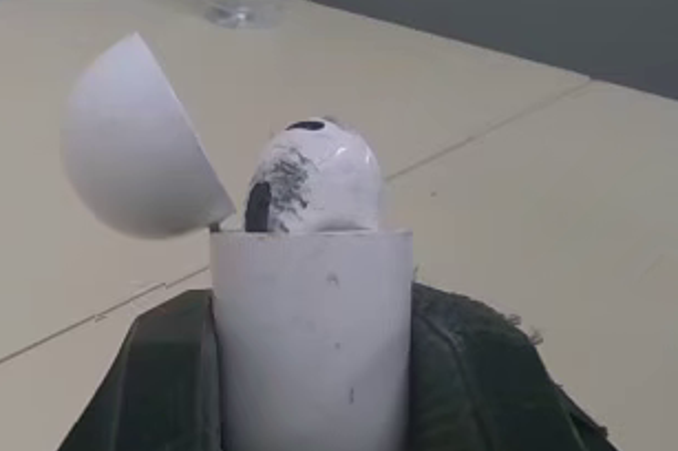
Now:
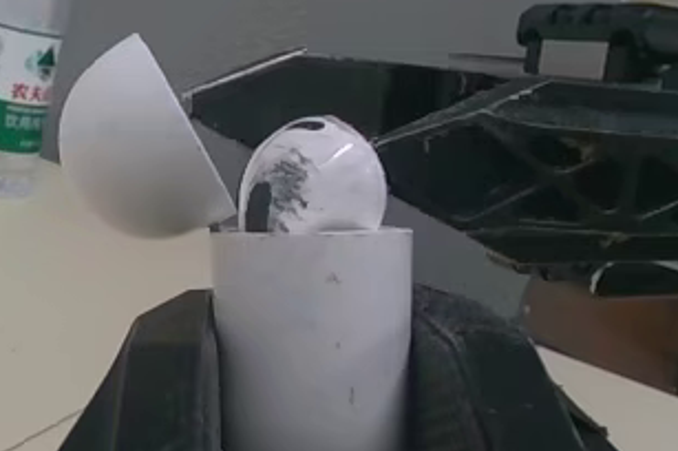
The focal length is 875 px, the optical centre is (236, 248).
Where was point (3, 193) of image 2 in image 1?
[253, 24]
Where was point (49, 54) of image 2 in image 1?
out of view
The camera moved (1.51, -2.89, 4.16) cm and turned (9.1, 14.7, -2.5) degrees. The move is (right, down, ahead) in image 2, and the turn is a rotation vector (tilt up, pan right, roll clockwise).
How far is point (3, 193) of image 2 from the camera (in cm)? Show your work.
In image 1: (253, 24)
Lens distortion: small
With the camera's turn undone = (253, 24) rotated by (-9.1, -14.7, 2.5) degrees = (34, 160)
Parallax in y = 160 − 193 = -33 px
Pixels from centre = 160 − 248 = -88 px
Depth = (focal length × move down − pixels from centre × move ahead) / parallax = (875 × (-2.89) − (-88) × 4.16) / (-33) = (-2528.75 − (-366.08)) / (-33) = -2162.67 / (-33) = 65.5 cm
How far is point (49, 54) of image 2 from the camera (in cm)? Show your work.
In image 1: out of view, so can't triangulate
Depth by eye ≈ 62.3 cm
